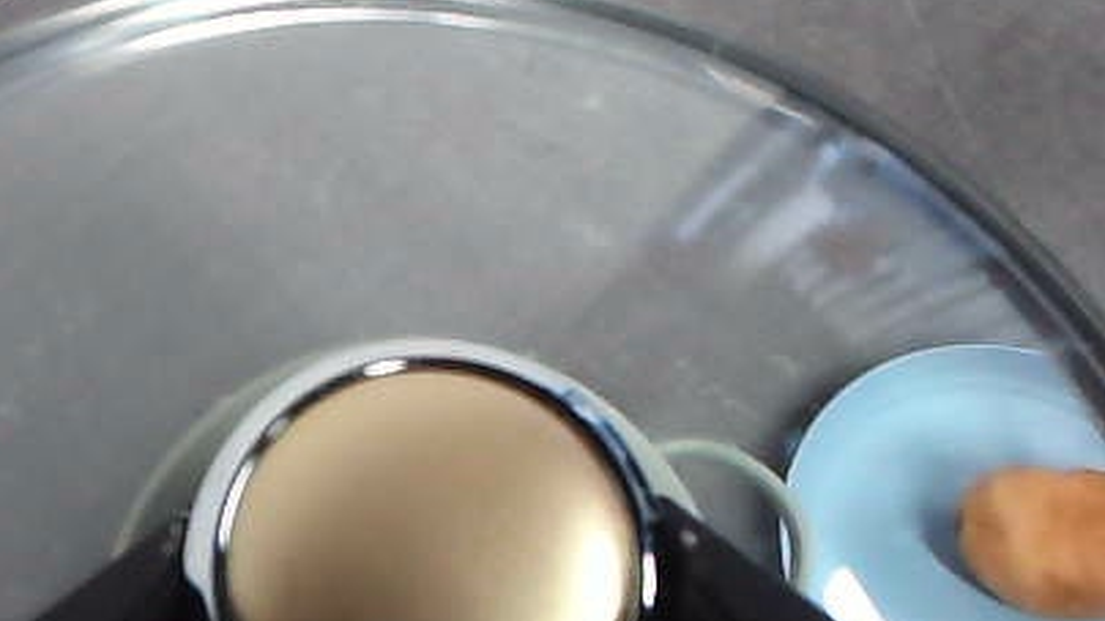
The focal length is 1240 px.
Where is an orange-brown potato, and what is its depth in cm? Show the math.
Location: (1059, 543)
Edges: (1072, 471), (1072, 616)
Apparent size = 616 - 471 = 145 px
True size: about 5.6 cm
Distance from the camera = focal length * true size / apparent size = 1240 * 5.6 / 145 = 47.9 cm
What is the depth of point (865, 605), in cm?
51.0
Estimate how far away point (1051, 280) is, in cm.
16.9
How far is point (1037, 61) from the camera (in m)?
0.648
